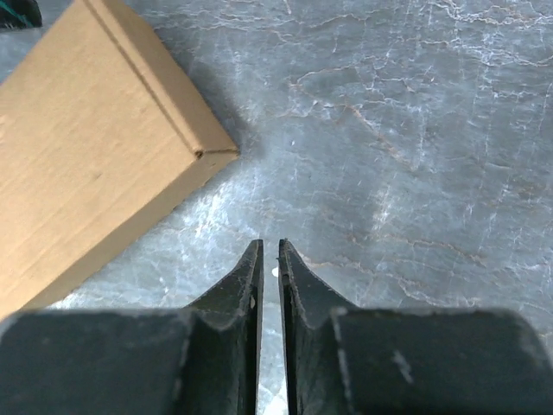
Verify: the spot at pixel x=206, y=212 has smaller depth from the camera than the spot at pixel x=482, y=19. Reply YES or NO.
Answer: NO.
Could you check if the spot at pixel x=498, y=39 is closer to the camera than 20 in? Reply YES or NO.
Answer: YES.
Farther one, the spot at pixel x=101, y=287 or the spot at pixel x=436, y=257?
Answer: The spot at pixel x=101, y=287.
